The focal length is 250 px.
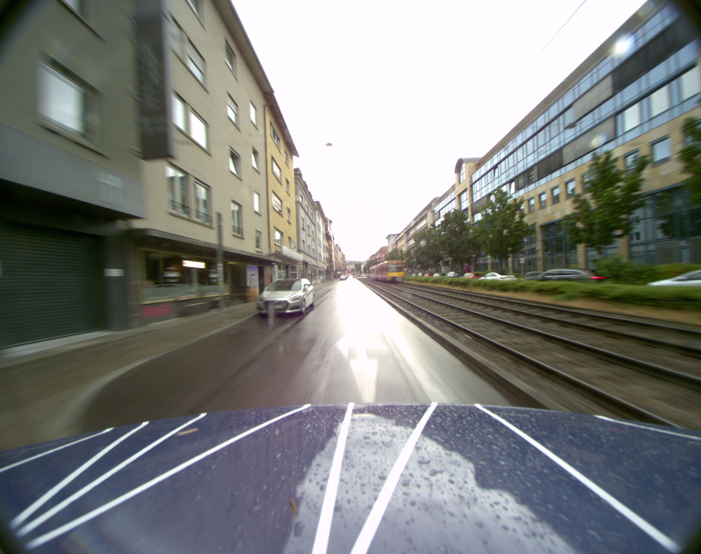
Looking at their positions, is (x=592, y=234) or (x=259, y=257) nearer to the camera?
(x=259, y=257)

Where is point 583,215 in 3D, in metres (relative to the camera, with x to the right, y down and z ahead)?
(16.98, -4.73, 18.04)

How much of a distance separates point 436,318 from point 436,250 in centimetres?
4388

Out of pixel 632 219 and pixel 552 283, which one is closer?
pixel 552 283

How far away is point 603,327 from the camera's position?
735 centimetres

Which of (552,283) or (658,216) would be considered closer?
(552,283)

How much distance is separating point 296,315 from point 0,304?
265 inches

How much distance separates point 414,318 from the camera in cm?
916

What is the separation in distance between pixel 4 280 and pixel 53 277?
79 cm

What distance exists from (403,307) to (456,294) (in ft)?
22.7

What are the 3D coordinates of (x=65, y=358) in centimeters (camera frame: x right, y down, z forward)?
(-589, 162, 506)

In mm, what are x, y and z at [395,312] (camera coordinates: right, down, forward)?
(1956, 1450, 10964)

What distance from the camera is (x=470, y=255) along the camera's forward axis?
120ft

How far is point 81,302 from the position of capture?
248 inches

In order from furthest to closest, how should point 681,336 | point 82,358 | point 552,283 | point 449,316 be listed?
point 552,283, point 449,316, point 681,336, point 82,358

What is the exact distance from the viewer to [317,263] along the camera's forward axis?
142ft

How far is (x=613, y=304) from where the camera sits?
8.73 meters

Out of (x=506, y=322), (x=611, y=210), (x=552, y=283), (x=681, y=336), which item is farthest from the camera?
(x=611, y=210)

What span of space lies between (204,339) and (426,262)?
55.9 meters

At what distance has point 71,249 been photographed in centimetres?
614

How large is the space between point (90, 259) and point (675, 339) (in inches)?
578

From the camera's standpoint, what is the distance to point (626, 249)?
60.2 ft

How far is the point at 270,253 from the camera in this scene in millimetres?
17629
